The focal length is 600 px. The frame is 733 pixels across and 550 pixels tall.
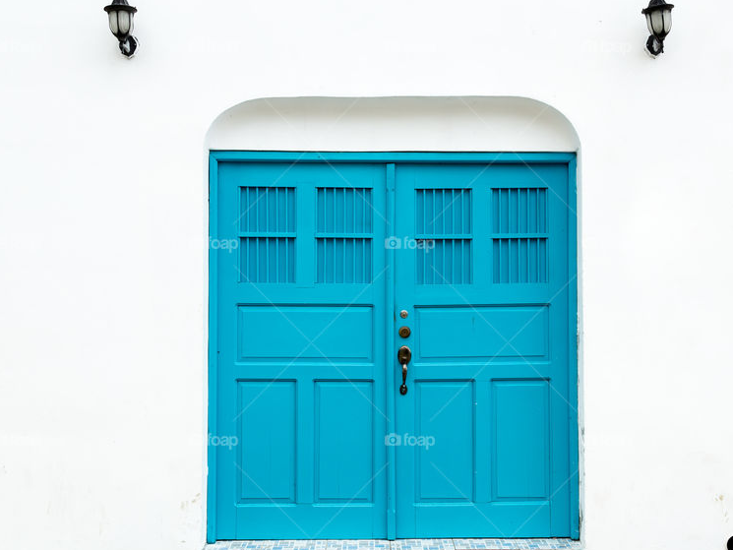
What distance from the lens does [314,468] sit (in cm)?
310

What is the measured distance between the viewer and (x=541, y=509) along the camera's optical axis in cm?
306

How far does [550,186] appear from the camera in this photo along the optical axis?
3.07 metres

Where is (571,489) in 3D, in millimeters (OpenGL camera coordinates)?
(1043, -1092, -3026)

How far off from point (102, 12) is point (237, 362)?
6.03 feet

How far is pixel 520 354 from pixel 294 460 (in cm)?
129

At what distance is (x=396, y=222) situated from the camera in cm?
310

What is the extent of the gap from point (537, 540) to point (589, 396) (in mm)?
820

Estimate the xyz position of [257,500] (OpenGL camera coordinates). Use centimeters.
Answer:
(-56, -115, -310)

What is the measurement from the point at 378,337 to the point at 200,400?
0.92m

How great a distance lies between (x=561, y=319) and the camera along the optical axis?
3.06m

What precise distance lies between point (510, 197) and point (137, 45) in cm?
198

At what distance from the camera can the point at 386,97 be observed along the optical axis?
9.55 ft

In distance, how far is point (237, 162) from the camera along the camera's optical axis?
10.2 ft

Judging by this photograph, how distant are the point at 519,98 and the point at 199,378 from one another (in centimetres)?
206

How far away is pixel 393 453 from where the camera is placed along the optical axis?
307cm

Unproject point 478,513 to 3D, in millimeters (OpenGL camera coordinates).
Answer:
(576, -1221, -3069)

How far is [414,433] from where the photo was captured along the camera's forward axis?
3.09m
